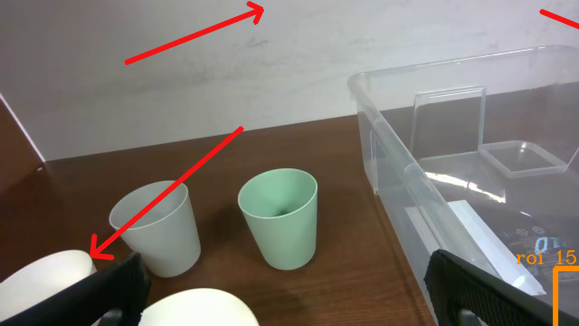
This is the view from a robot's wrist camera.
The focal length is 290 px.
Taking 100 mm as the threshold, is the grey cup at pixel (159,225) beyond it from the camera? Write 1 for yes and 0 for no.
1
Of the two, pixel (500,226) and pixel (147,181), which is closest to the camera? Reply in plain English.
Closer: pixel (500,226)
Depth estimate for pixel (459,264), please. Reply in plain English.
Close to 80 mm.
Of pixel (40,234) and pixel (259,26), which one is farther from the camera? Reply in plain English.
Pixel (259,26) is the more distant one.
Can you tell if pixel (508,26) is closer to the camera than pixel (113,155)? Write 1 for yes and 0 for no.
1
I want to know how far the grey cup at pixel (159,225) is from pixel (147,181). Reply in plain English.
Straight line: 277 mm.
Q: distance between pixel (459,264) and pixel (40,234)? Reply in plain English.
542 mm
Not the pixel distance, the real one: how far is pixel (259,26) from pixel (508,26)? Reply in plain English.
Estimated: 470 mm.
